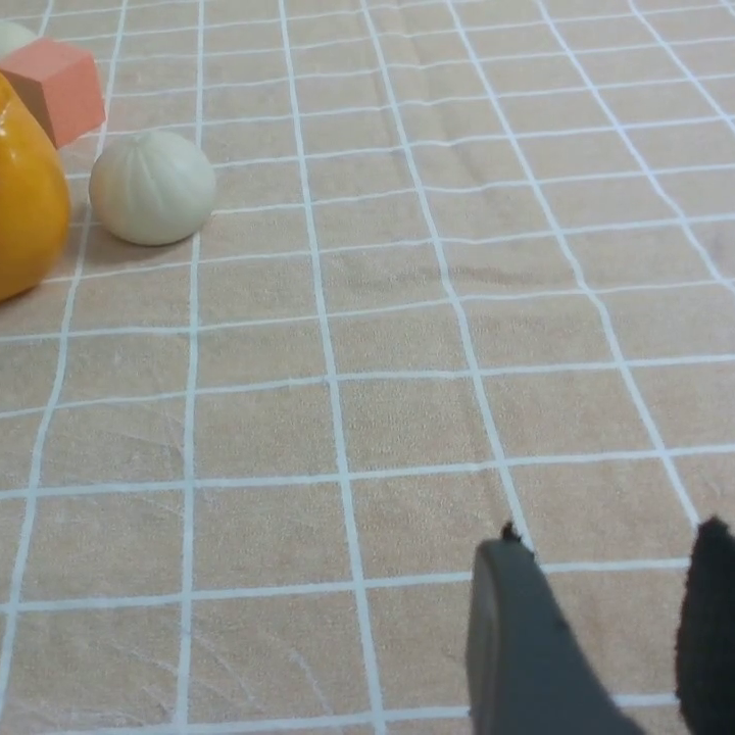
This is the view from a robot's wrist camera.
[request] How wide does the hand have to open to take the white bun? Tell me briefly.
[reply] Roughly 5.1 centimetres.
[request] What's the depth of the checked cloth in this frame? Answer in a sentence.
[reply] I'd say 33.2 centimetres.
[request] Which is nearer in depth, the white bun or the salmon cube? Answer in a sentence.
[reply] The white bun is closer to the camera.
